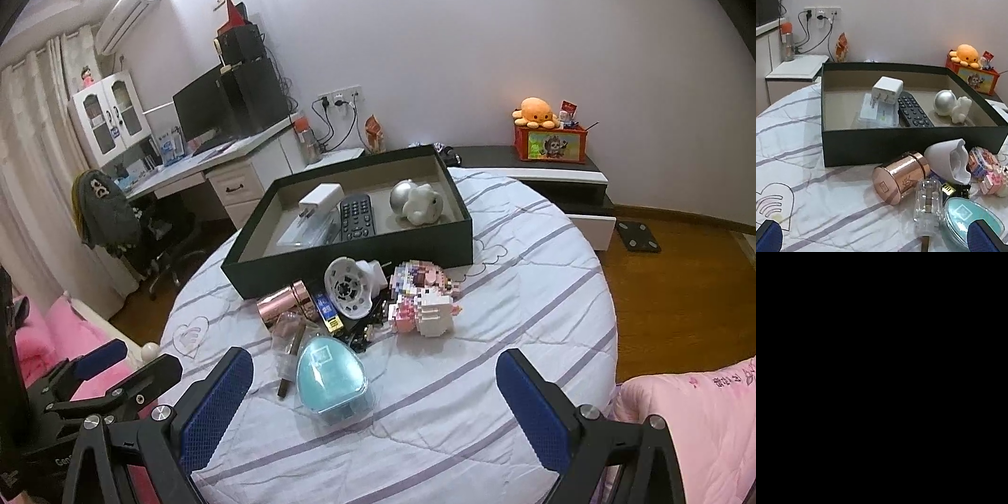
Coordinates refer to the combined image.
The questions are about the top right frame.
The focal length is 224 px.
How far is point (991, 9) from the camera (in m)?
1.09
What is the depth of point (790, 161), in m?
0.28
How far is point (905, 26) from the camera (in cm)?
126.0
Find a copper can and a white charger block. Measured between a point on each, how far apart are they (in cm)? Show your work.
Copper can: at (901, 175), depth ≈ 22.8 cm
White charger block: at (887, 89), depth ≈ 33.2 cm
Gap in the image plane ≈ 12.3 cm
Depth gap = 33.2 − 22.8 = 10.4 cm
Straight-line distance = √(gap in the image plane² + depth gap²) = √(12.3² + 10.4²) = 16.1 cm
